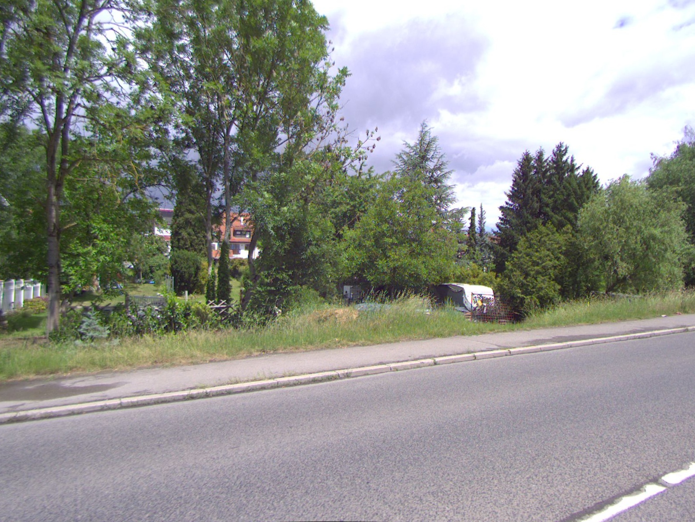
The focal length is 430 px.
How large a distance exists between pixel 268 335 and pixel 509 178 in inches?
1910

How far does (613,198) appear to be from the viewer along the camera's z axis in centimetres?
2187

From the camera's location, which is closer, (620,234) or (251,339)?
(251,339)

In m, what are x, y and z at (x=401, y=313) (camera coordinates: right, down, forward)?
(1.45, 1.36, 11.63)

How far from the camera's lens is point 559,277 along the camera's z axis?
2354cm

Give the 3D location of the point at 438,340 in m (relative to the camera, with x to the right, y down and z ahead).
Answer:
(1.99, 1.69, 9.46)

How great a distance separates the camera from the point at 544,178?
49299 millimetres

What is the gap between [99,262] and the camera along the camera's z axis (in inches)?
674

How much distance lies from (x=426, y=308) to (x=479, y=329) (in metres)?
2.23

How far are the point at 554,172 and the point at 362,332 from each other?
46021 millimetres

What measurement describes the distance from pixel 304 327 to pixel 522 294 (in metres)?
17.4

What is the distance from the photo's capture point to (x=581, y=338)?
405 inches

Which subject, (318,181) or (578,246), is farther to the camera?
(578,246)

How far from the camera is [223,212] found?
1788cm

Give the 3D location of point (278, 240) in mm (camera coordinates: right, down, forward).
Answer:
(-1893, -535, 11694)

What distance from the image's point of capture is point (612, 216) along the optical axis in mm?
21902

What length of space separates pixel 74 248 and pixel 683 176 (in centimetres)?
3884

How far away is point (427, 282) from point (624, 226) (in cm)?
1228

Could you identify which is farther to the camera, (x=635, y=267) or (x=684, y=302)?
(x=635, y=267)

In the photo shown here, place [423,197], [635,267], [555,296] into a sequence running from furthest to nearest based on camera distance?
[423,197]
[555,296]
[635,267]

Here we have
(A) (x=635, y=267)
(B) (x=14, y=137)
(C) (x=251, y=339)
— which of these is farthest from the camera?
(A) (x=635, y=267)

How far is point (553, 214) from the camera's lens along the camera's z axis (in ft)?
147

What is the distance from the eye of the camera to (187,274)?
45.0 m
